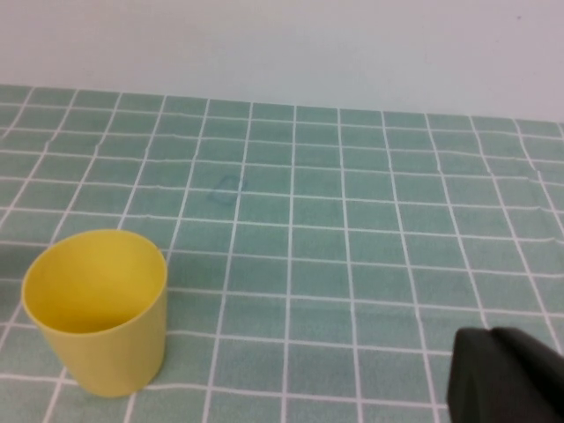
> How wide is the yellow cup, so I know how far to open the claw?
Roughly 7.5 cm
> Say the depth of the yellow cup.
Roughly 35.4 cm
